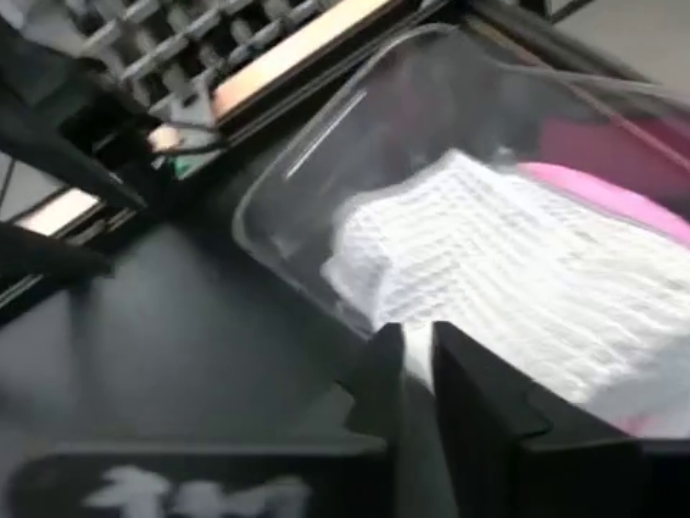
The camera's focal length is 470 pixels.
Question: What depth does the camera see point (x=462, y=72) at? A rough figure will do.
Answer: The estimated depth of point (x=462, y=72) from the camera is 407 mm.

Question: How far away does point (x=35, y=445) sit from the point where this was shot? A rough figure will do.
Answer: Point (x=35, y=445) lies at roughly 399 mm from the camera.

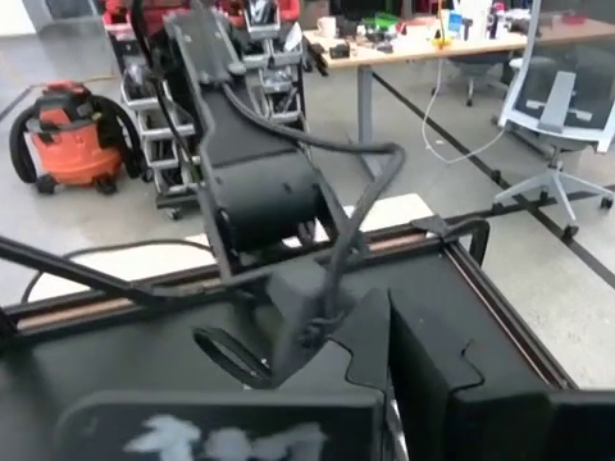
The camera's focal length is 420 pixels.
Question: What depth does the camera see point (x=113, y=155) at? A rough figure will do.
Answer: The estimated depth of point (x=113, y=155) from the camera is 2541 mm.

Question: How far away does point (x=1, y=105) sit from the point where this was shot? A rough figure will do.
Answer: Point (x=1, y=105) lies at roughly 3766 mm from the camera.

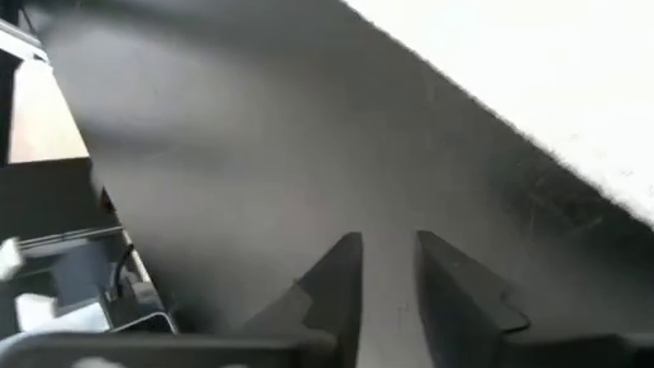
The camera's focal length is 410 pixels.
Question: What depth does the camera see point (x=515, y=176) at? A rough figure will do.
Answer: The estimated depth of point (x=515, y=176) from the camera is 126 mm.

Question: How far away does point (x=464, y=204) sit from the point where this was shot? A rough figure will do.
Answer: Point (x=464, y=204) lies at roughly 139 mm from the camera.

